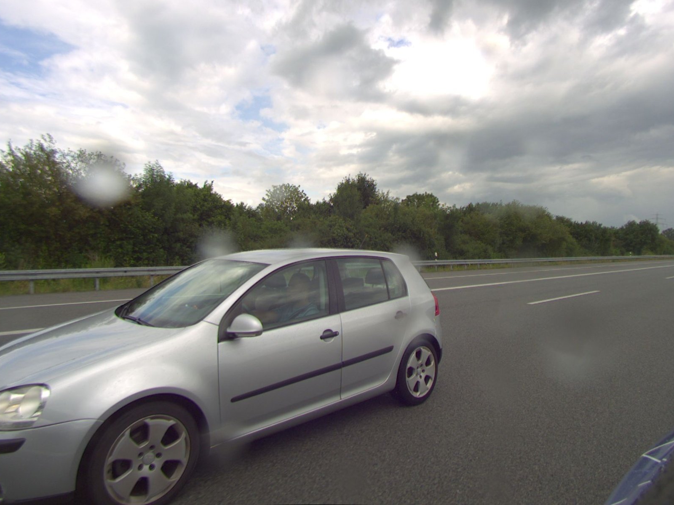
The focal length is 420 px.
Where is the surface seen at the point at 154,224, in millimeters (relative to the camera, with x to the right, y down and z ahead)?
(-11223, -1689, 25211)

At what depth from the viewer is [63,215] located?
2221 cm

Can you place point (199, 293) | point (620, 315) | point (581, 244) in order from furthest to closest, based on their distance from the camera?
point (581, 244) > point (620, 315) > point (199, 293)

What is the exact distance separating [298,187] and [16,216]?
1508 inches

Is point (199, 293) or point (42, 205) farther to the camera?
point (42, 205)

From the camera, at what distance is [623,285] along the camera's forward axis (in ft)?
57.4

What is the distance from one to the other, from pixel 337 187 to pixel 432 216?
42.0 ft

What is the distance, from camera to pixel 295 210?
5365cm

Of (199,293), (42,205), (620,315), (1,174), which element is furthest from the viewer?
(42,205)

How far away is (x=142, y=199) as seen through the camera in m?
25.5

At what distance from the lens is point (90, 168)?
23354 mm

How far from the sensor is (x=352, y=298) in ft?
16.7

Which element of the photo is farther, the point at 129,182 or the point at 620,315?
the point at 129,182

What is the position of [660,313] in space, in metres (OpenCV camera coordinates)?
(7.43, 1.36, 9.96)

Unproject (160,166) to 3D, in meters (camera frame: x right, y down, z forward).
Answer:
(-10.91, -5.12, 25.35)

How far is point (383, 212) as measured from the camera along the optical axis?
145 feet

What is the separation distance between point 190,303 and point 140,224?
22839mm

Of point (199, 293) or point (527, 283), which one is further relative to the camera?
point (527, 283)

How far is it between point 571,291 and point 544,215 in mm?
52207

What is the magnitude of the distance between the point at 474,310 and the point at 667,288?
35.1 ft

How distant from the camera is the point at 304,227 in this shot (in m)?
37.7

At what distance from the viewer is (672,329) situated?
7.98 meters

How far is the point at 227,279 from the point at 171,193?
24048 millimetres
